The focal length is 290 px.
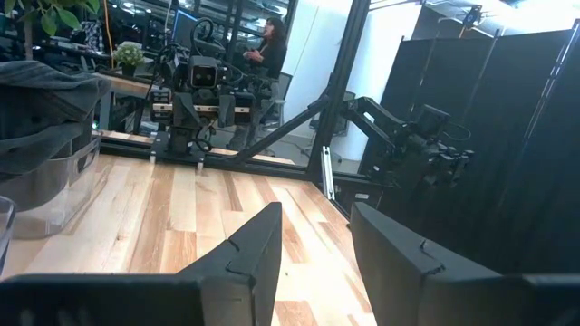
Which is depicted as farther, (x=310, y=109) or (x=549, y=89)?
(x=549, y=89)

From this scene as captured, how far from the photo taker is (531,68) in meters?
1.766

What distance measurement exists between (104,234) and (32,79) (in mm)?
216

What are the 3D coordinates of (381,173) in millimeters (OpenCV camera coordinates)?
(283, 23, 923)

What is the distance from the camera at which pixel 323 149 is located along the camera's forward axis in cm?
80.6

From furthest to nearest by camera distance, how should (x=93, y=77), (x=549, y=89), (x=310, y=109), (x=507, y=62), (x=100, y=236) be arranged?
(x=507, y=62) → (x=549, y=89) → (x=310, y=109) → (x=100, y=236) → (x=93, y=77)

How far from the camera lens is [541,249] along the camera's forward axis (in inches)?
59.34

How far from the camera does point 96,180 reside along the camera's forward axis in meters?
0.528

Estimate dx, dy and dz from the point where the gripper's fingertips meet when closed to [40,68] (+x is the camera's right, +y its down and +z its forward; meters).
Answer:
(-0.246, -0.111, 0.163)

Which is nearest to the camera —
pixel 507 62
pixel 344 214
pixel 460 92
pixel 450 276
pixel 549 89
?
pixel 450 276

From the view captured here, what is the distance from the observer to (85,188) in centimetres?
47.7

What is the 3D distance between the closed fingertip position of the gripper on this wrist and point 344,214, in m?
0.588

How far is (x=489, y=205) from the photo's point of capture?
1.827 m

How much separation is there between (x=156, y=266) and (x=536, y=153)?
6.555 ft

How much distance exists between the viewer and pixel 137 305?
36mm

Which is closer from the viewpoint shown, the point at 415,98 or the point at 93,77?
the point at 93,77

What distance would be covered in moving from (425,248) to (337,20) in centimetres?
441.8

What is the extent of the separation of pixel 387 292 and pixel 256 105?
0.537 m

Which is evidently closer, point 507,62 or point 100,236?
point 100,236

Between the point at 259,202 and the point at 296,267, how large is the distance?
21.3 cm

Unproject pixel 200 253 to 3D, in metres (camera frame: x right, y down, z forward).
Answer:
(-0.128, 0.123, 0.412)

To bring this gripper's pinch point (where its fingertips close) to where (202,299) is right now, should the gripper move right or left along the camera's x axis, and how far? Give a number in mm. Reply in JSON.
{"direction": "left", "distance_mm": 21}

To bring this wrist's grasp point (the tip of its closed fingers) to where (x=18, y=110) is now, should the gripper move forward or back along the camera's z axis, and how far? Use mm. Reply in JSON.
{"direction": "forward", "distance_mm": 175}

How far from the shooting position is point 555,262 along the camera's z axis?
1.439 m

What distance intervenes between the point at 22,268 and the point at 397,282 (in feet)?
1.317

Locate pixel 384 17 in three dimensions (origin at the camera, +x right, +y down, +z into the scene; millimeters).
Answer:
(1204, -1927, 3783)

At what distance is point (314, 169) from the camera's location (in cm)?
82.7
